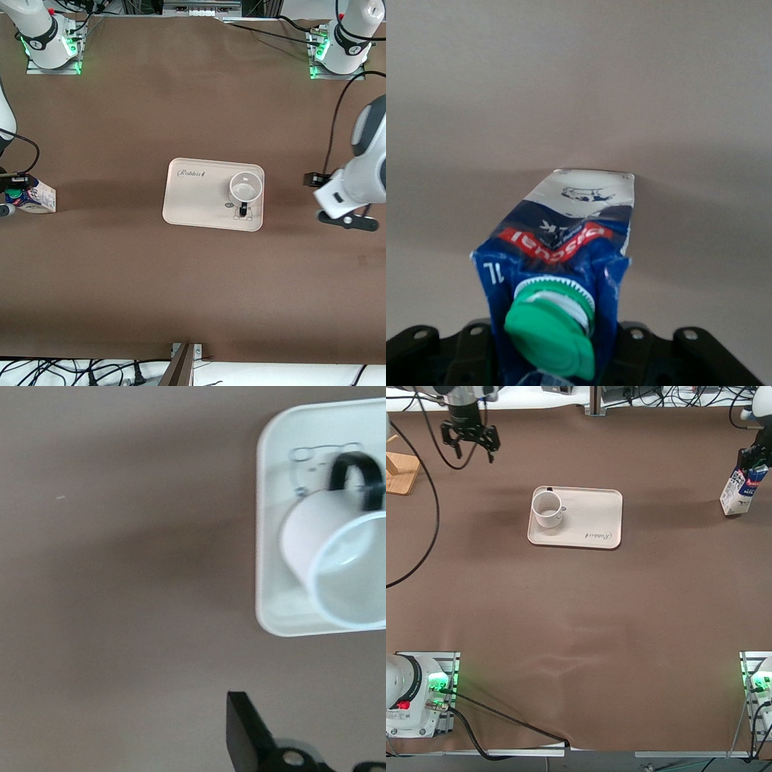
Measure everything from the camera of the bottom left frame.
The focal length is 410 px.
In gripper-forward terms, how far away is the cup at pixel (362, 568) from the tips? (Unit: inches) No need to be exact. 9 inches
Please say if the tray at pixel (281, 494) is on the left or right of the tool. right
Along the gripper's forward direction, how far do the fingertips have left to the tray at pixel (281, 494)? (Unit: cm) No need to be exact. 20 centimetres
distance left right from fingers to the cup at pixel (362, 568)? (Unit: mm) 225 millimetres right
